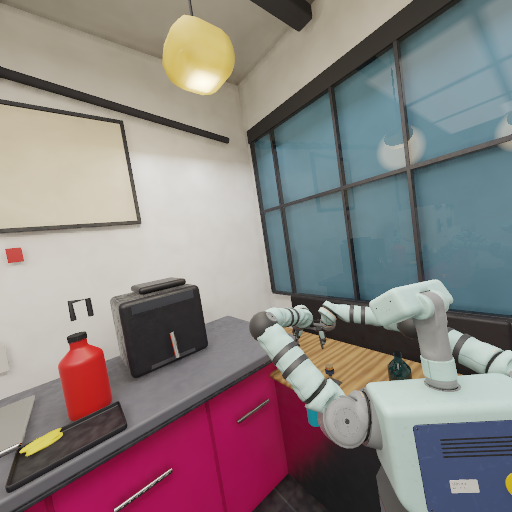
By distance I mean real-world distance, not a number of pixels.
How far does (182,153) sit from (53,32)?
122.5cm

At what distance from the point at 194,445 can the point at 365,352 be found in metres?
1.193

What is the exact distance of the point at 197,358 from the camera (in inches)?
59.93

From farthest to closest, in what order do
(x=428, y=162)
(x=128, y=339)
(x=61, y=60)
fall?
(x=61, y=60), (x=428, y=162), (x=128, y=339)

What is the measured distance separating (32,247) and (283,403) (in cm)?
208.4

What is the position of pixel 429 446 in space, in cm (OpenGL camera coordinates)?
(34.7, -38.0, -46.8)

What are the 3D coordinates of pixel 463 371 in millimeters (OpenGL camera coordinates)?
(1143, -636, -1292)

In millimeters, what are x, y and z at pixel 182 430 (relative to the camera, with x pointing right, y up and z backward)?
(-370, -878, -1180)

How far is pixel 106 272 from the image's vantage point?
198.2 cm

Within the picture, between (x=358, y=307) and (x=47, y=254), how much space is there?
214.5 centimetres

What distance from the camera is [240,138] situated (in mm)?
2908

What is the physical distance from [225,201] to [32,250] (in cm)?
174.0

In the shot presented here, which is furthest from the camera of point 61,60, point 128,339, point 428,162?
point 61,60

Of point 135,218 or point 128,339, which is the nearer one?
point 128,339

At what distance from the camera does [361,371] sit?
142.0cm

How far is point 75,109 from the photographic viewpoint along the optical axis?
189.9cm

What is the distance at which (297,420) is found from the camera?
1.446 m

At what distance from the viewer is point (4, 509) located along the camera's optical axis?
0.752 meters

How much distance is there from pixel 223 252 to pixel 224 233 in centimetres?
22.1

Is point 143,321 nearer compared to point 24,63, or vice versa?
point 143,321

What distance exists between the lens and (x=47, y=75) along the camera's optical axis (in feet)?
5.906

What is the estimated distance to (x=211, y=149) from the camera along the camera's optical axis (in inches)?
104.37
